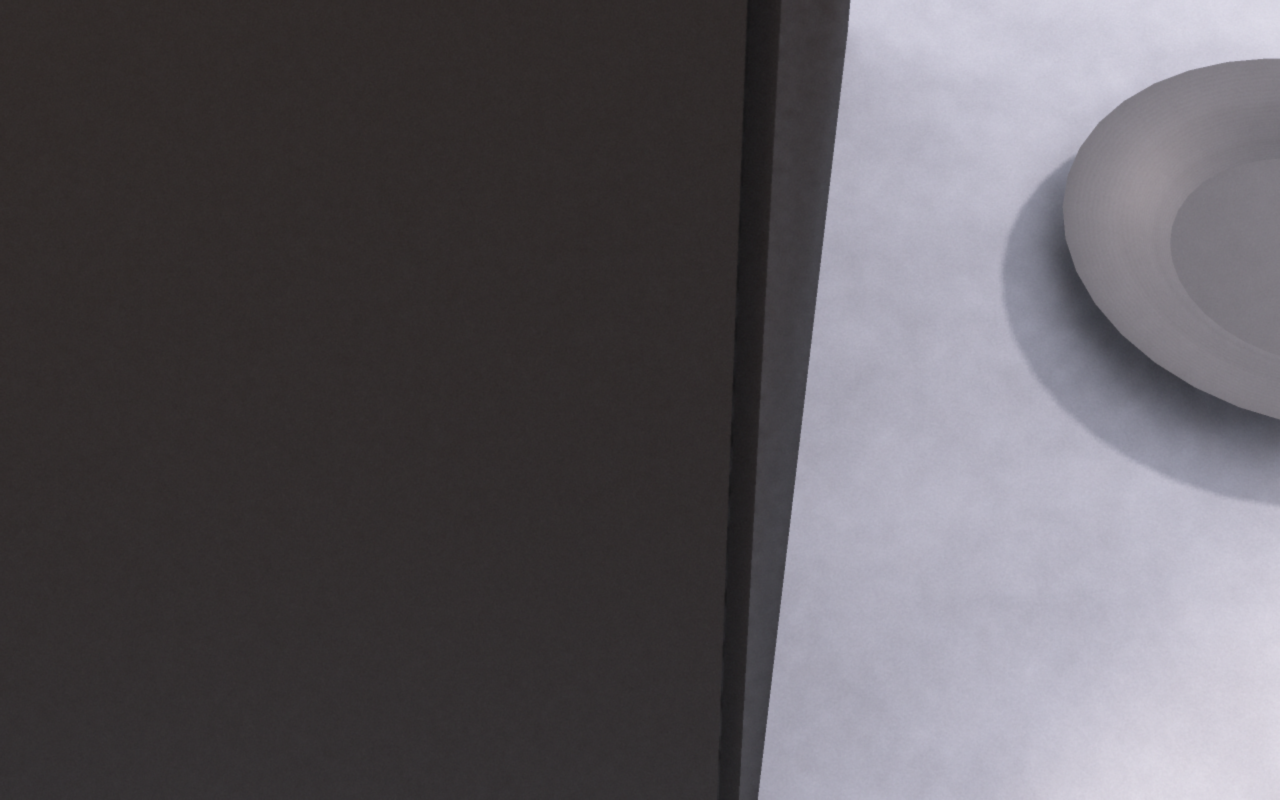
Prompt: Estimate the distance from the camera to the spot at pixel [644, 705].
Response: roughly 36.2 cm

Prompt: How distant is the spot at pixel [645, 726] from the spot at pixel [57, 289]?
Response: roughly 12.3 cm

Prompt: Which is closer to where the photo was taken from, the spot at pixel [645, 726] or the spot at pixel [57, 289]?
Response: the spot at pixel [57, 289]

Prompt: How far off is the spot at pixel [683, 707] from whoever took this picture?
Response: roughly 36.1 cm

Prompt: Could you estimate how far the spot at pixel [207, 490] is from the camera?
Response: roughly 33.3 cm

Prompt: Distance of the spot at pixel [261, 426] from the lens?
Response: roughly 31.9 cm

